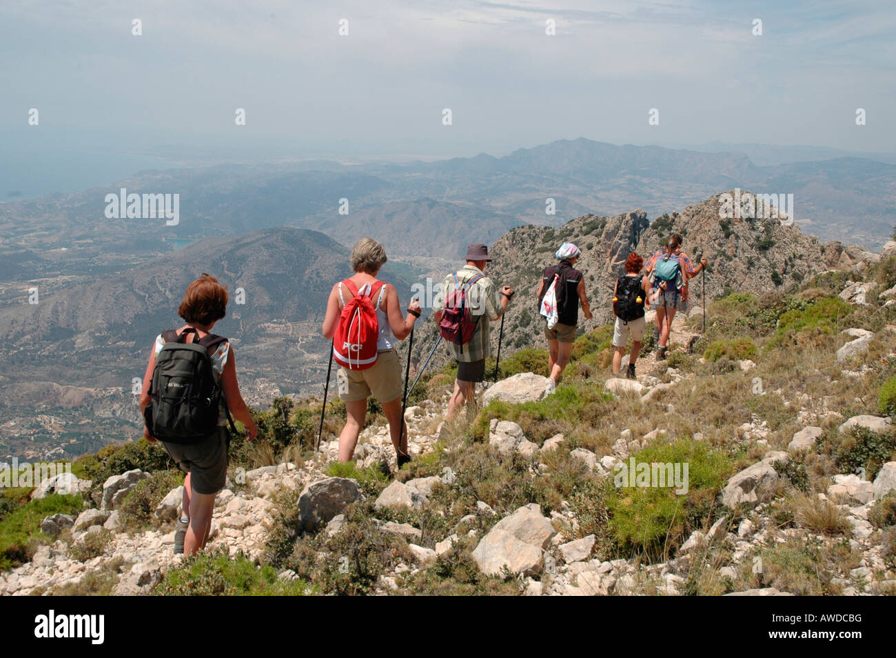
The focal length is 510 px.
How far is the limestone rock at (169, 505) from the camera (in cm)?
513.7
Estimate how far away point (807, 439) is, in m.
4.92
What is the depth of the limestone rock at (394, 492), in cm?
485.9
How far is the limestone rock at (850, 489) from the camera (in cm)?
409.0
